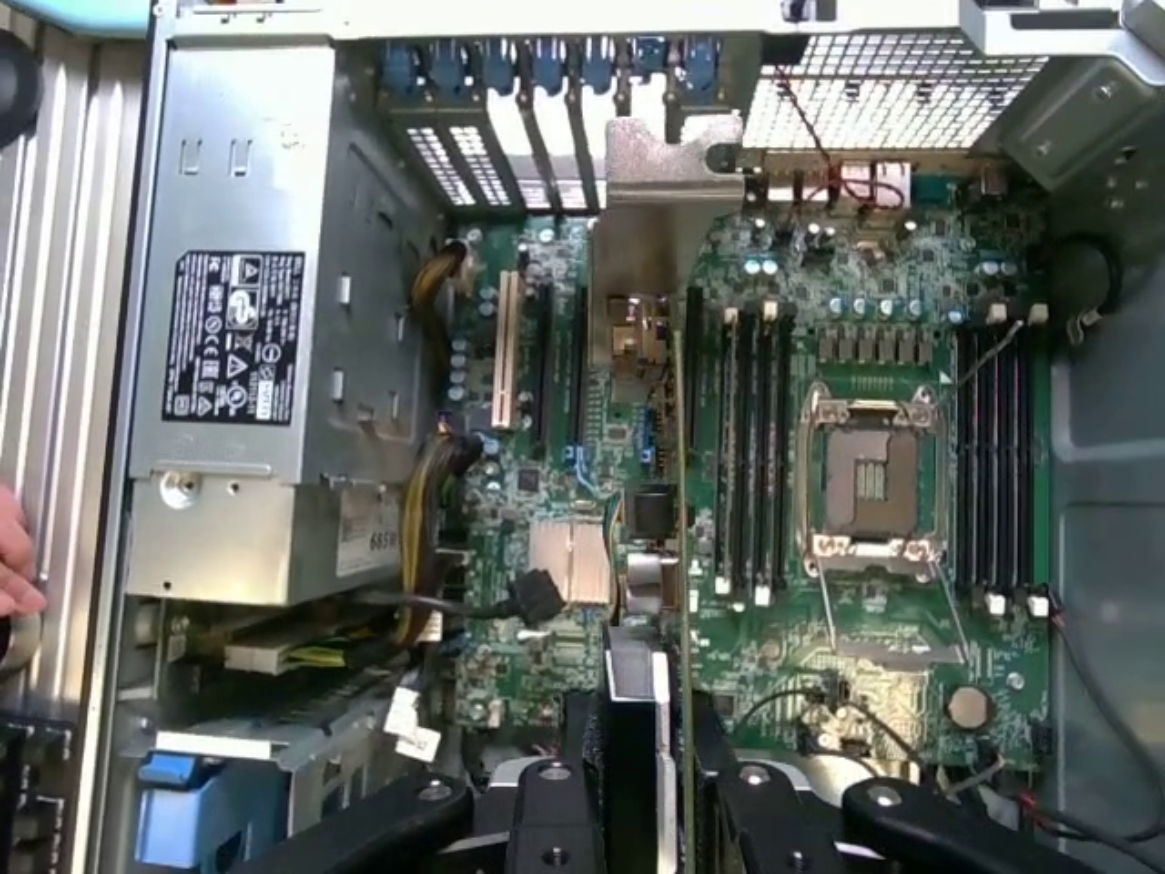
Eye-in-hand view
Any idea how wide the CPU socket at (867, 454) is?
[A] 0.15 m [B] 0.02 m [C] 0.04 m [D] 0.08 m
D
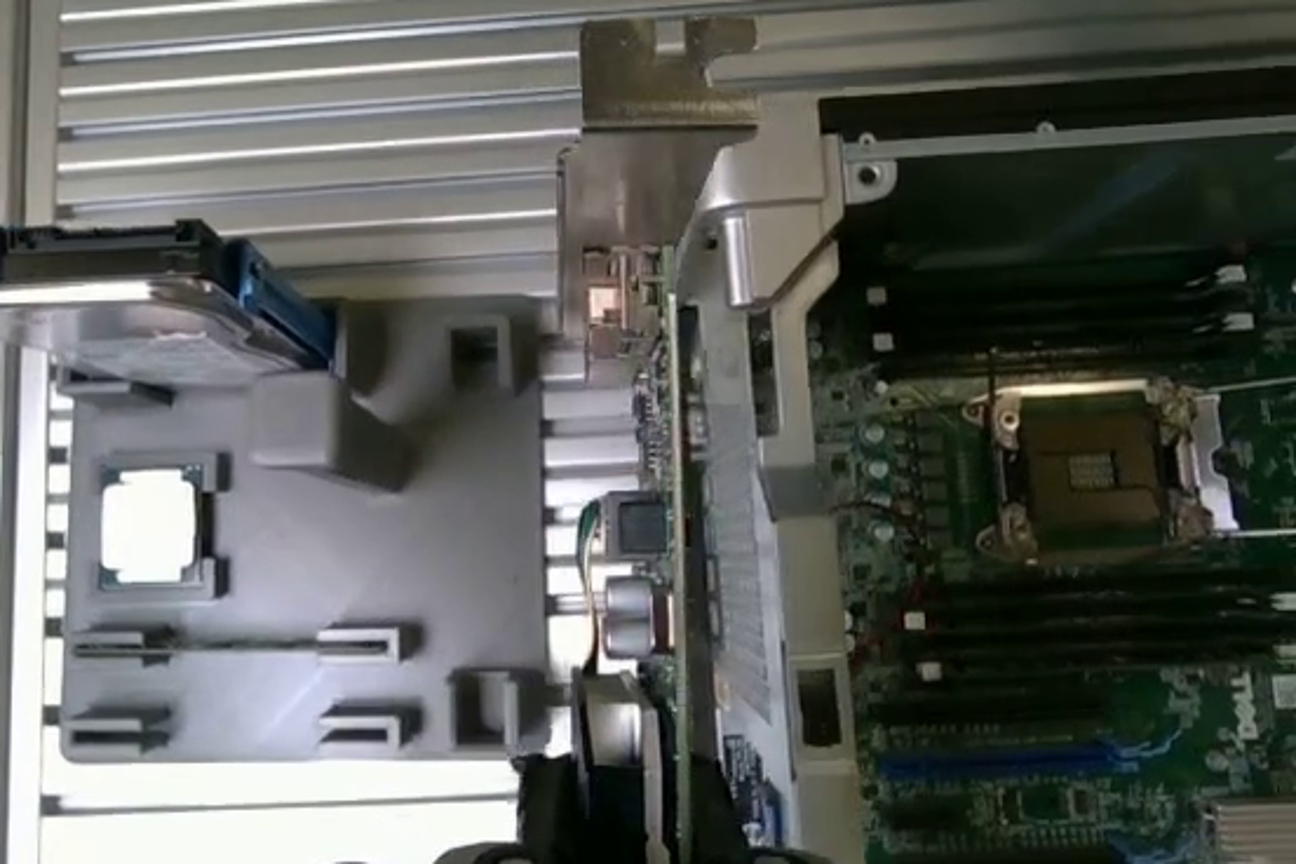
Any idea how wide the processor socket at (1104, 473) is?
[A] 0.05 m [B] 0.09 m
B
